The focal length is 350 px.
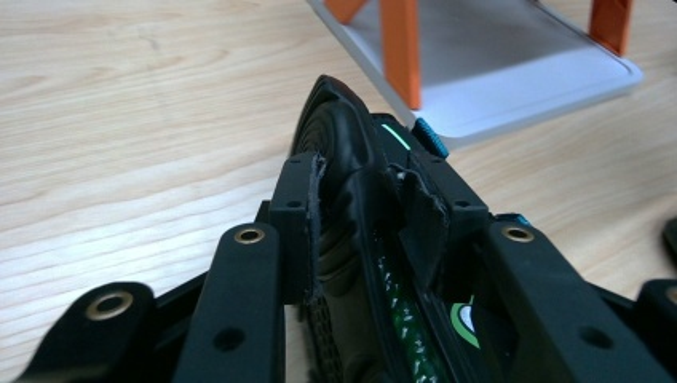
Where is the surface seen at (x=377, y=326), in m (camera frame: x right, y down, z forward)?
(0.010, 0.033, 0.085)

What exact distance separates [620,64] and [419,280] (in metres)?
0.35

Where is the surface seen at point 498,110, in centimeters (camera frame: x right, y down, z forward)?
(11.8, -6.0, 25.4)

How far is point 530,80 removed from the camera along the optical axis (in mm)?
281

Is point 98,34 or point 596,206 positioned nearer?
point 596,206

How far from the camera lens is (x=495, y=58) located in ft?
0.96

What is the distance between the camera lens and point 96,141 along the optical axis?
0.20 m

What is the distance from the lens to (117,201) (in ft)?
0.58

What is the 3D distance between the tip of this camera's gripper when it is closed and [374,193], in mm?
8

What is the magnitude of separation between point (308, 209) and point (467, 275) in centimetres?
4.2

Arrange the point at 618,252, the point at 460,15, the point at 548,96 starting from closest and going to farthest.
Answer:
the point at 618,252 → the point at 548,96 → the point at 460,15

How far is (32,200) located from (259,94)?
0.14 m

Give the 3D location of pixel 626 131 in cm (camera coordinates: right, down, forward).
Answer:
(23.3, -4.9, 27.8)

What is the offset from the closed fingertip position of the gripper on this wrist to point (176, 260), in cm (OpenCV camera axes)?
(-8.1, 3.7, 5.5)

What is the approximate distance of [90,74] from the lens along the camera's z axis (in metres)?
0.23

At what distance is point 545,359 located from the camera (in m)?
0.05

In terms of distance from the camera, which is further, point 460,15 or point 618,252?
point 460,15

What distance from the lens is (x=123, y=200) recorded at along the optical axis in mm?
178

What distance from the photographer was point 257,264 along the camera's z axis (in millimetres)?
67

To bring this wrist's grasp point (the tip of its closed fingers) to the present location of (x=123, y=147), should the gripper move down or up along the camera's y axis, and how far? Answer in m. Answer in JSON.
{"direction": "up", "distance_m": 0.021}

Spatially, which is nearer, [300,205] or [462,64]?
[300,205]

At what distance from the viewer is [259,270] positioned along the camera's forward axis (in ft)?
0.22

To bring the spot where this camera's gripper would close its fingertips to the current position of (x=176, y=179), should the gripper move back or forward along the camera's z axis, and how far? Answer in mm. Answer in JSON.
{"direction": "forward", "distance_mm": 82}

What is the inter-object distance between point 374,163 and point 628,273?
0.606 feet

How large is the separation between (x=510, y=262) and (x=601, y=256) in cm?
18.1

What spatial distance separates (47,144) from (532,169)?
0.30 metres

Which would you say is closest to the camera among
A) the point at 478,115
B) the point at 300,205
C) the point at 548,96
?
the point at 300,205
